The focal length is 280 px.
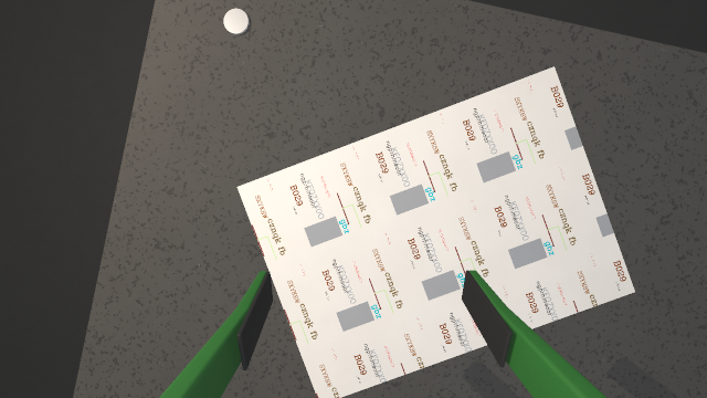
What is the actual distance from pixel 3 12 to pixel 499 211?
5.425 ft

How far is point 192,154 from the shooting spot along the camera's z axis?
24.8 centimetres

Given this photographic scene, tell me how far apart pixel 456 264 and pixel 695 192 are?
216 millimetres

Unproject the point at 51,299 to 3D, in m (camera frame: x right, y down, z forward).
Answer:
(-1.068, 0.353, 0.983)

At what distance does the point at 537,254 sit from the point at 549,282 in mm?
27

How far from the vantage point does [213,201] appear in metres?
0.25

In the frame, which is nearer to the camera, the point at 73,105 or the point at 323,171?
the point at 323,171

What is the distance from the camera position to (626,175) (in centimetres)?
24.3

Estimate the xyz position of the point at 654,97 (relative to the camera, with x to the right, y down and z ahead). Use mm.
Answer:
(261, -88, 241)

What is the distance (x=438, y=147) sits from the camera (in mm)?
244

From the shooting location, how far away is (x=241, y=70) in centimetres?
24.5

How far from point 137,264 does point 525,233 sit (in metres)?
0.35

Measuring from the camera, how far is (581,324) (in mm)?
246

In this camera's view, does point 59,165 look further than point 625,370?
Yes

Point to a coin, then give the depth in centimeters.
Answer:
(236, 21), 24.2 centimeters

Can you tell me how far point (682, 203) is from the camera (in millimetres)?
243

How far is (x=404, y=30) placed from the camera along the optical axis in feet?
0.80

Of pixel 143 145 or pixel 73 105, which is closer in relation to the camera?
pixel 143 145
